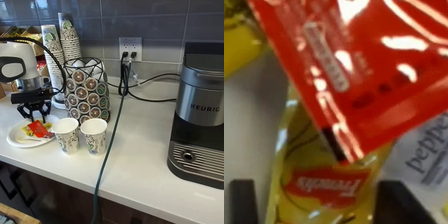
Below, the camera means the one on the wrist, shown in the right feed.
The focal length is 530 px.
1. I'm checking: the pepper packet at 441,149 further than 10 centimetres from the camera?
Yep.
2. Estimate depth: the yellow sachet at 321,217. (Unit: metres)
0.163 metres.
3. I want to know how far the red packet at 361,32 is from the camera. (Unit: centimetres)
12.7 centimetres.
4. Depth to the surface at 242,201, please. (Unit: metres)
0.148 metres.
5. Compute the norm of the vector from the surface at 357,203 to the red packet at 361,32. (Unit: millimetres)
59 millimetres.
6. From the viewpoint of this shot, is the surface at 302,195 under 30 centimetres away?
Yep.
